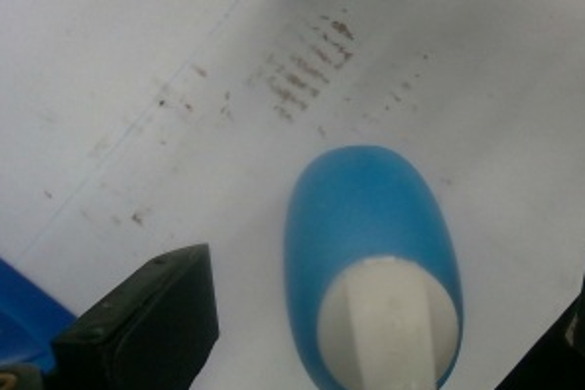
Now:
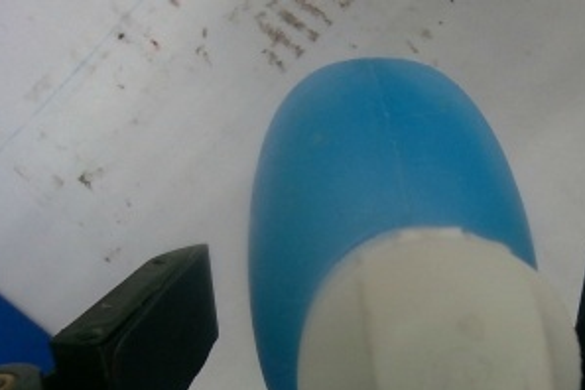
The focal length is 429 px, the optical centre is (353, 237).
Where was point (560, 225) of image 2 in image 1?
[527, 234]
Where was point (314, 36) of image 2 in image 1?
[315, 93]
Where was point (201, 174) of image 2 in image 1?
[229, 209]
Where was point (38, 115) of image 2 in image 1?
[98, 169]
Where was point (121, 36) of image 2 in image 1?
[161, 103]
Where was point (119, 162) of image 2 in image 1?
[163, 203]
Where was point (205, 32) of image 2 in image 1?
[228, 95]
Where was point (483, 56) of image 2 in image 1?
[454, 100]
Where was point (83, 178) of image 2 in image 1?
[135, 217]
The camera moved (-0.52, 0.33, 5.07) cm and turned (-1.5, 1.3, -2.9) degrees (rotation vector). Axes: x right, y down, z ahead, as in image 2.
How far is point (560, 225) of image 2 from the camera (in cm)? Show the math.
Match in image 1: (527, 234)
Lens distortion: small
Without the rotation = (527, 234) rotated by (1.5, -1.3, 2.9) degrees = (516, 231)
Disparity in x = 516 − 560 = -44 px
Pixels from centre = 516 − 353 = 163 px
Depth = (focal length × move right − pixels from centre × move ahead) ÷ disparity = (429 × (-0.52) − 163 × 5.07) ÷ (-44) = (-223.08 − 826.41) ÷ (-44) = -1049.49 ÷ (-44) = 23.9 cm
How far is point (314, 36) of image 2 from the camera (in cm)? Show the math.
Match in image 1: (315, 93)
Lens distortion: small
Without the rotation = (315, 93) rotated by (1.5, -1.3, 2.9) degrees = (312, 78)
Disparity in y = 78 − 36 = 42 px
Pixels from centre = 78 − 237 = -159 px
Depth = (focal length × move down − pixels from centre × move ahead) ÷ disparity = (429 × 0.33 − (-159) × 5.07) ÷ 42 = (141.57 − (-806.13)) ÷ 42 = 947.7 ÷ 42 = 22.6 cm
